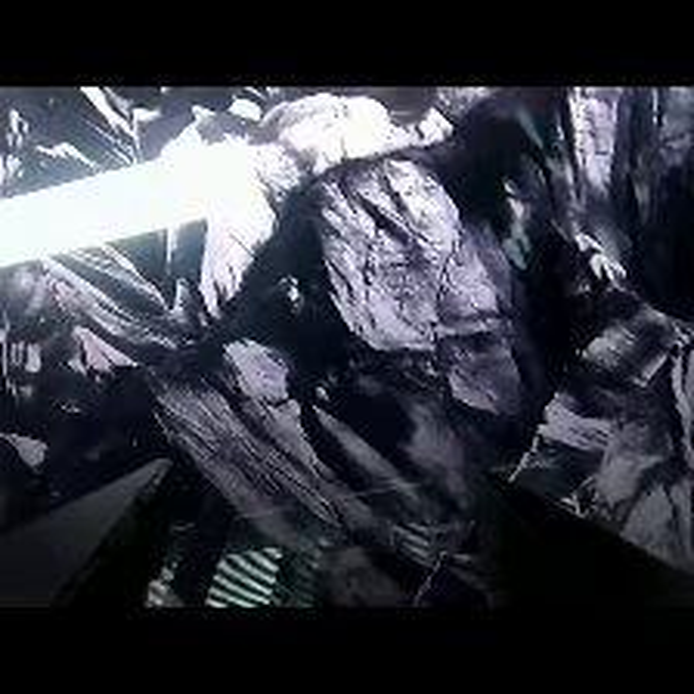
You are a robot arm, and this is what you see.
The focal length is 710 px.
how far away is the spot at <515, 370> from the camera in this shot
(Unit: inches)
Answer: 11.8 inches
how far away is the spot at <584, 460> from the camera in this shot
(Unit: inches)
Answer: 12.5 inches
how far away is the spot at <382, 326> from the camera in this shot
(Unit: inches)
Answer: 11.7 inches
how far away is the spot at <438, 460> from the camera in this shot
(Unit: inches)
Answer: 13.0 inches
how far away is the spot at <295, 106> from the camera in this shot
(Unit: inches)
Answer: 10.1 inches
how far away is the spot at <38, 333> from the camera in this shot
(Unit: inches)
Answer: 12.6 inches
